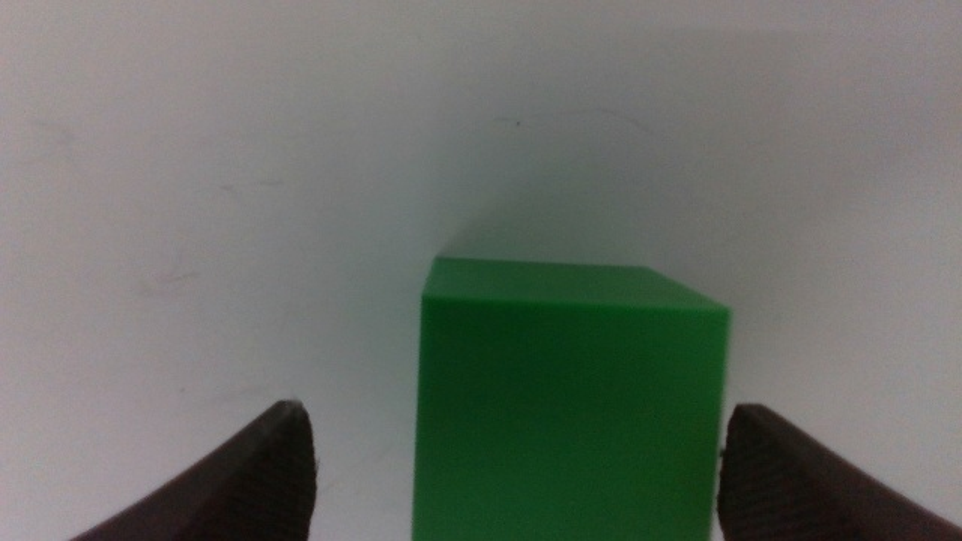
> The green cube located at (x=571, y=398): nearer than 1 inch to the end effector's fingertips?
yes
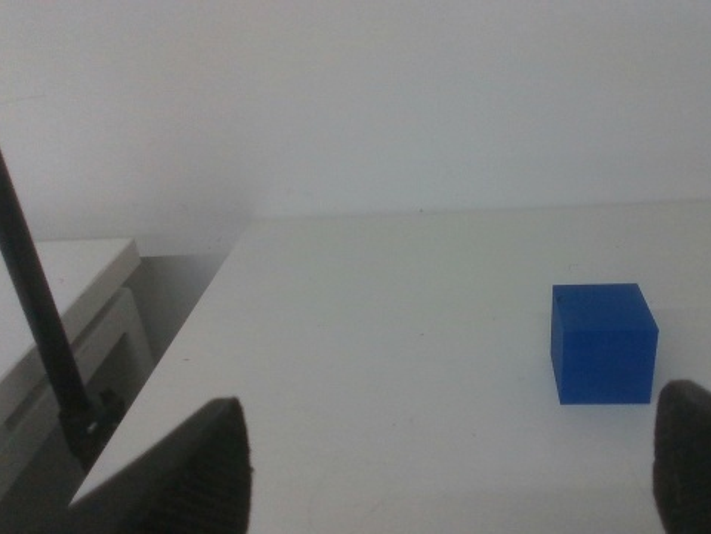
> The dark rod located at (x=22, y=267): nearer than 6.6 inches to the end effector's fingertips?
no
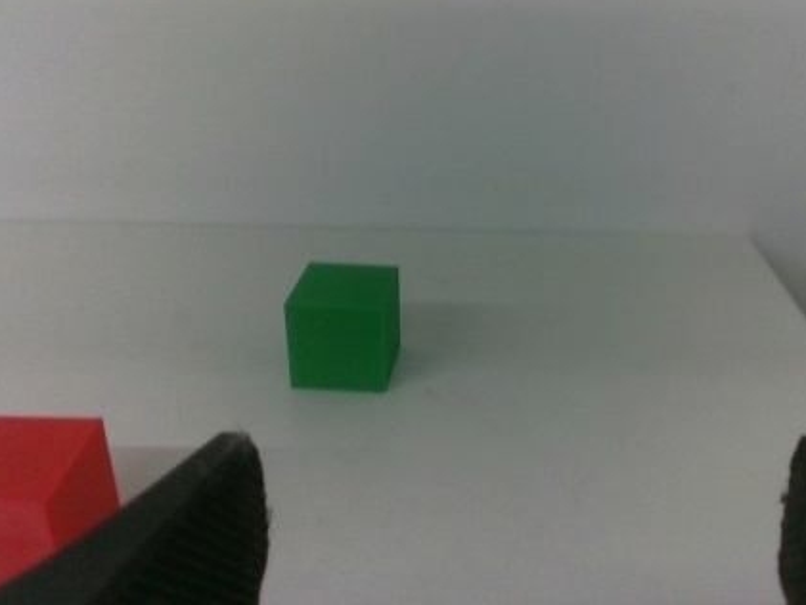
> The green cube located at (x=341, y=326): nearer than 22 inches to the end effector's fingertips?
yes
